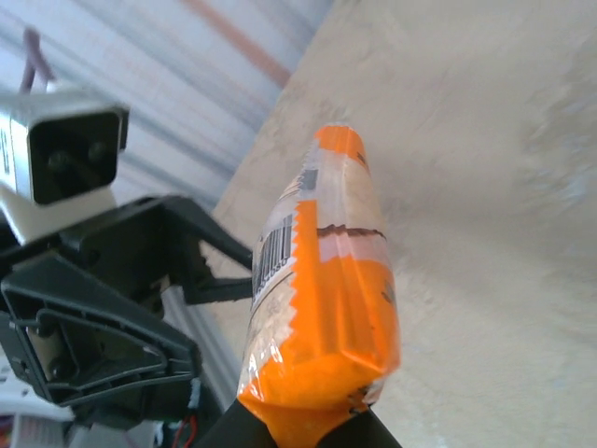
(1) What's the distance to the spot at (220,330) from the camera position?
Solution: Looks like 0.514 metres.
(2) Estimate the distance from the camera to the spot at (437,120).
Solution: 0.380 metres from the camera.
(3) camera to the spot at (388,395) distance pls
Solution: Maybe 0.295 metres.
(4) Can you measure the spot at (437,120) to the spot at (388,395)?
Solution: 0.269 metres or so.
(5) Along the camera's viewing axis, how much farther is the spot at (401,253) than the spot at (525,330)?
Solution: Depth difference is 0.099 metres.
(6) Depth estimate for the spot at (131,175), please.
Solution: Approximately 0.675 metres.
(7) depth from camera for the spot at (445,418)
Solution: I'd say 0.257 metres.
